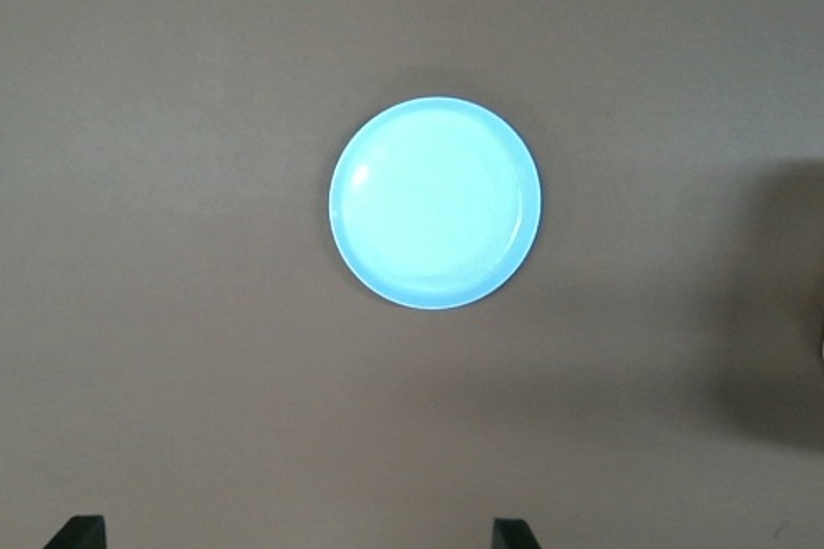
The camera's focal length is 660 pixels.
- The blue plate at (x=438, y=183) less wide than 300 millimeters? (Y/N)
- Y
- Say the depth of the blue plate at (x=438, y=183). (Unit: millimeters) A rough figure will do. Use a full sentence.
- Relative to the camera, the blue plate at (x=438, y=183) sits at a depth of 584 millimeters.
